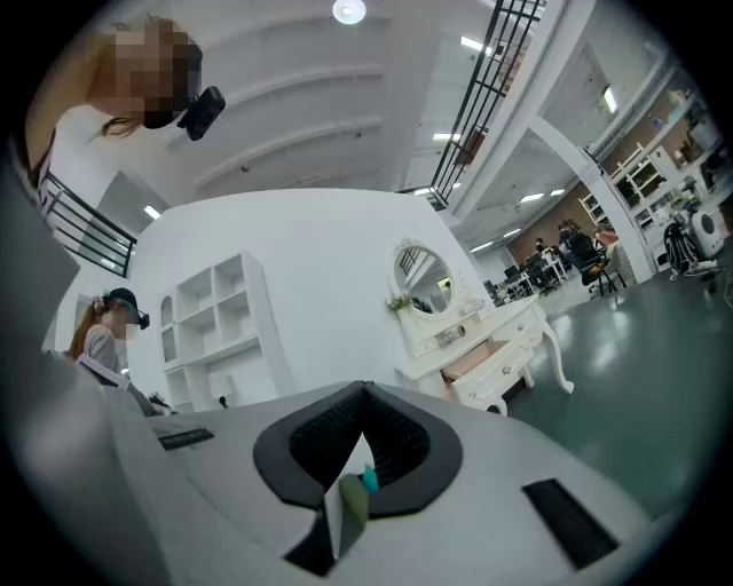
depth order point <269, 147> vs point <433, 141> - farther: Point <433, 141>.
point <447, 220> camera distance: 3.38 m.
point <263, 143>–point <447, 220> distance: 4.63 m.
point <263, 143> or point <292, 266> nearer camera: Point <292, 266>.
distance camera to point <336, 159>: 3.95 m.
point <434, 212> distance from viewpoint: 1.50 m.
true distance point <434, 212> to point <433, 141>: 4.47 m.
